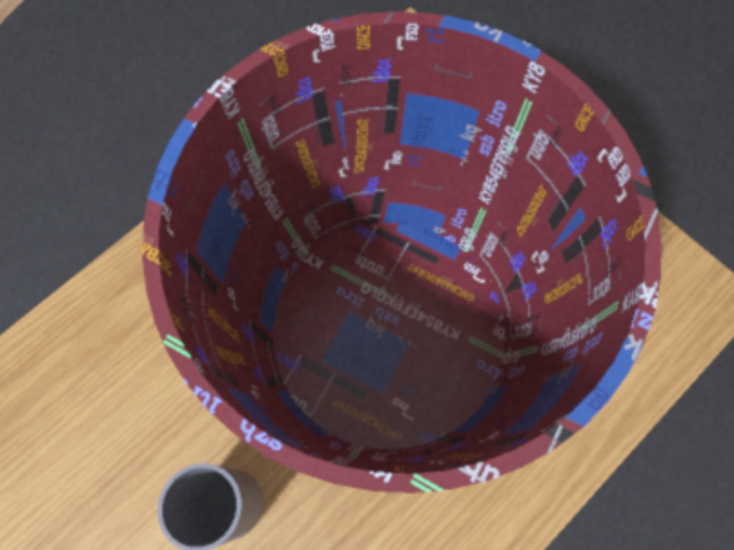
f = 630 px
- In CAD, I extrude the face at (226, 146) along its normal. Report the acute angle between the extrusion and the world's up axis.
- Approximately 89 degrees.
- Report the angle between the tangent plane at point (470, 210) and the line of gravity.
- Approximately 11 degrees.
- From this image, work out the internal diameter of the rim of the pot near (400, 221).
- Approximately 0.151 m.
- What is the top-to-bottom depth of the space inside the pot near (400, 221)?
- Approximately 0.138 m.
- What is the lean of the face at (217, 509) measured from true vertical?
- Approximately 90 degrees.
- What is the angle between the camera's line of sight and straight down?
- Approximately 19 degrees.
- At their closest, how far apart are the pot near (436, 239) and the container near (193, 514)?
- Approximately 0.023 m.
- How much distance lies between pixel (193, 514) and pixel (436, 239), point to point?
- Approximately 0.184 m.
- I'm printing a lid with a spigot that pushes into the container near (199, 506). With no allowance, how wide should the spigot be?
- Approximately 0.030 m.
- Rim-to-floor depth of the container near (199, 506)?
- Approximately 0.056 m.
